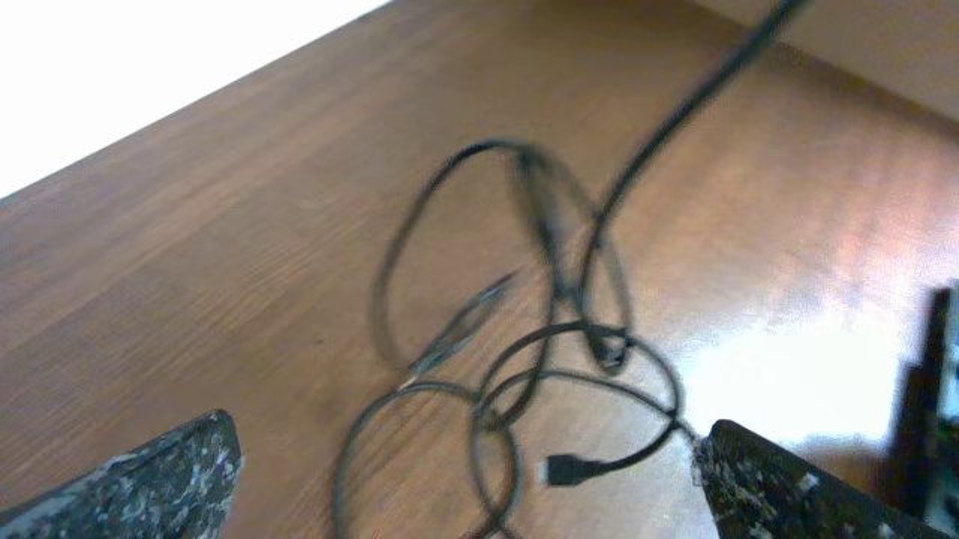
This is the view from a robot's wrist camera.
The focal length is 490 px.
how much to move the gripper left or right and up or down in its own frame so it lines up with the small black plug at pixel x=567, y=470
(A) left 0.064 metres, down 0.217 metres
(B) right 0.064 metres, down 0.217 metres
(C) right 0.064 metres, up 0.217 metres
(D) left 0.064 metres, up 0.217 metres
(B)
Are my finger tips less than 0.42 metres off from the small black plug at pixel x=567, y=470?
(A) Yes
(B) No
(A)
